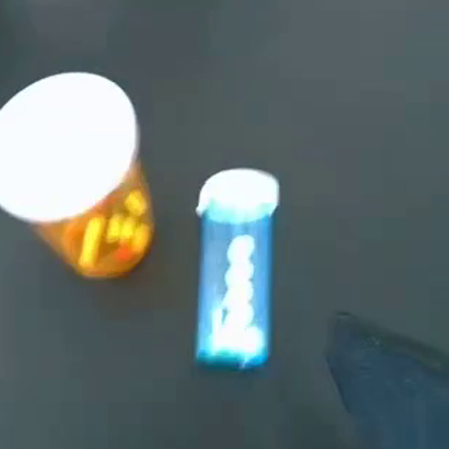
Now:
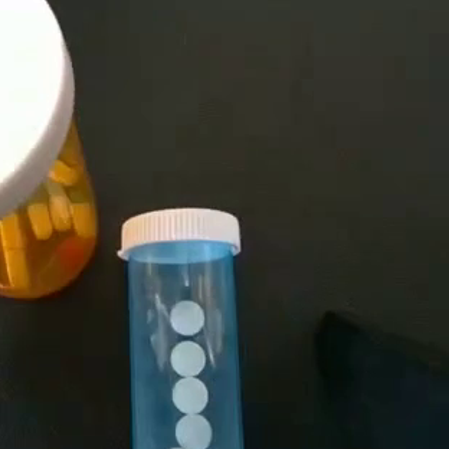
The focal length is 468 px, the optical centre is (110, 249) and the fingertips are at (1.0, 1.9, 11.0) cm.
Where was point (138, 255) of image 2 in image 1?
[210, 218]
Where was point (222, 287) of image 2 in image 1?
[263, 240]
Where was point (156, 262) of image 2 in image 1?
[220, 222]
